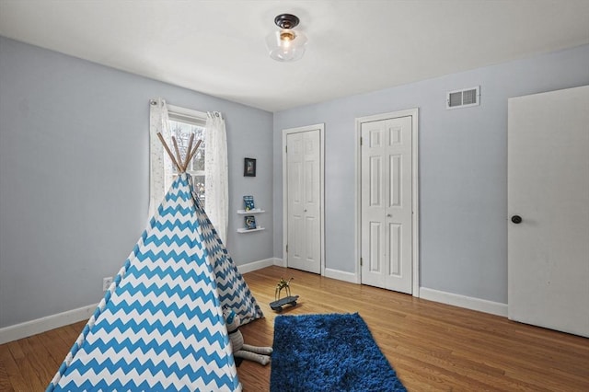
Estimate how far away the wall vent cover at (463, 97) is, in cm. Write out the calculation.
Edge pixels: (446, 100), (480, 95)
Actual span: about 35.0 cm
Span in pixels = sqrt((480 - 446)^2 + (100 - 95)^2) = 34 px
Focal length: about 320 px
Distance = focal length * actual span / span in pixels = 320 * 35.0 / 34 = 329.4 cm
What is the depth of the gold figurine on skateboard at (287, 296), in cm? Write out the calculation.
Edge pixels: (281, 278), (281, 311)
Actual span: about 34.3 cm
Span in pixels = 311 - 278 = 33 px
Distance = focal length * actual span / span in pixels = 320 * 34.3 / 33 = 332.6 cm
